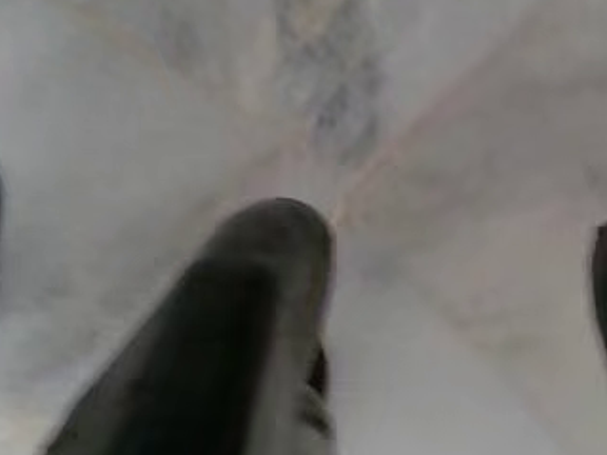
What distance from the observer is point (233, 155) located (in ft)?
2.096

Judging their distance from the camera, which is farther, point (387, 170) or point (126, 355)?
point (387, 170)

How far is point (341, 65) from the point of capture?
2.086 ft

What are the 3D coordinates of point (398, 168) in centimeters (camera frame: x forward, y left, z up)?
(63.9, -7.9, 5.0)

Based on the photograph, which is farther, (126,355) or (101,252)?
(101,252)

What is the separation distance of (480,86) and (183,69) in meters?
0.246

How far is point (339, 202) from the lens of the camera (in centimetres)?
64.0

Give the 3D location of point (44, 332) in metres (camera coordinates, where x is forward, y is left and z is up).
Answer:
(0.646, 0.203, -0.081)

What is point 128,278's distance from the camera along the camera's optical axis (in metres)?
0.643

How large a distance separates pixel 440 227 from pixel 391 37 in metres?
0.165

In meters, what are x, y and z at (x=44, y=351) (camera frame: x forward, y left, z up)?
(0.646, 0.203, -0.096)

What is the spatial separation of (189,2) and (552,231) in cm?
35.7

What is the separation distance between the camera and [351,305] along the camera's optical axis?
644 millimetres

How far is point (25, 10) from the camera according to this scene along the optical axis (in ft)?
2.081

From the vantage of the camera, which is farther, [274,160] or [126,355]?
[274,160]

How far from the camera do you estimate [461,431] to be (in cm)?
65.0

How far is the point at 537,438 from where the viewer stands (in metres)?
0.650

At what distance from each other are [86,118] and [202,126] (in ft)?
0.299

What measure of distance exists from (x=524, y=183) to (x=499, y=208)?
0.099 feet

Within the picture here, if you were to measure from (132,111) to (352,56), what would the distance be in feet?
0.604

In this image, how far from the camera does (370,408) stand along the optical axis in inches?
25.52
